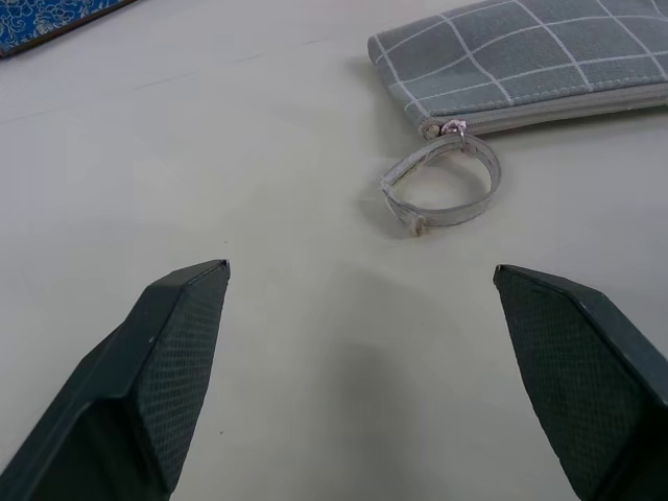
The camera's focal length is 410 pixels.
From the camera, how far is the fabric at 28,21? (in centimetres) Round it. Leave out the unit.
34
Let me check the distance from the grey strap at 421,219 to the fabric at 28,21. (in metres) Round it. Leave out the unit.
0.39
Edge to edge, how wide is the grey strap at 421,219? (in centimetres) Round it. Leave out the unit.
5
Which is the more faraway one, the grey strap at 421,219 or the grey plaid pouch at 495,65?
grey plaid pouch
